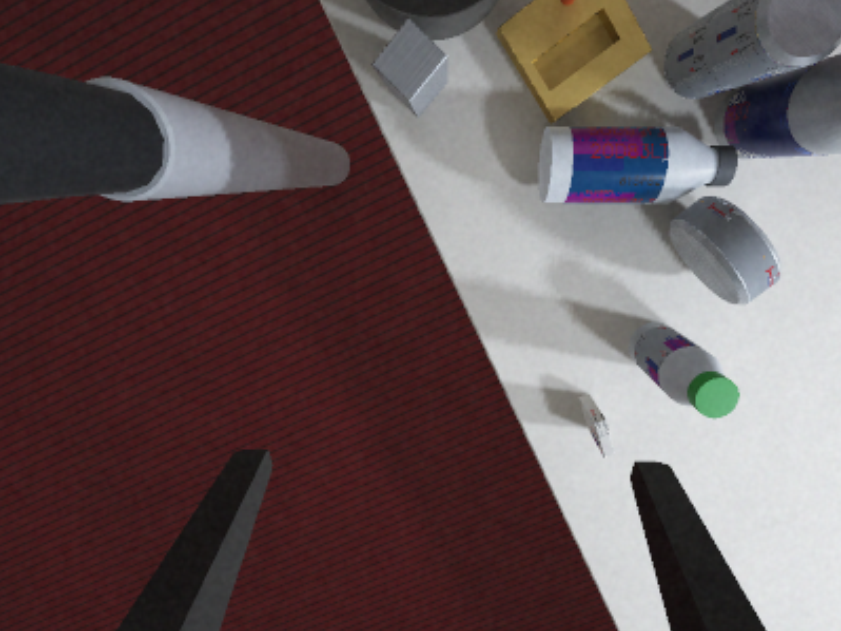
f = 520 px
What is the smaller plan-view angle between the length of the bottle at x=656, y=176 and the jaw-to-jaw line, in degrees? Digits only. 1
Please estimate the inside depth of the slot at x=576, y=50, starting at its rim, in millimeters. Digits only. 16
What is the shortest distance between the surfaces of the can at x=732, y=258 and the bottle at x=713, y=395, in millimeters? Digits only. 41
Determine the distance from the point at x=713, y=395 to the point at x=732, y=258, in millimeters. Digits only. 96
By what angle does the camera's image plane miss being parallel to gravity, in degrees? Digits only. 75
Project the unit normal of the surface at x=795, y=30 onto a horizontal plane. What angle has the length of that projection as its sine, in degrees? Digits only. 0
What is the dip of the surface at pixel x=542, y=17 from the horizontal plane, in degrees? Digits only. 0
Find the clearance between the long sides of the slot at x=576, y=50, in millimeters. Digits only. 25
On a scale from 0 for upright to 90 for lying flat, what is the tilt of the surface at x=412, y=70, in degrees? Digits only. 90
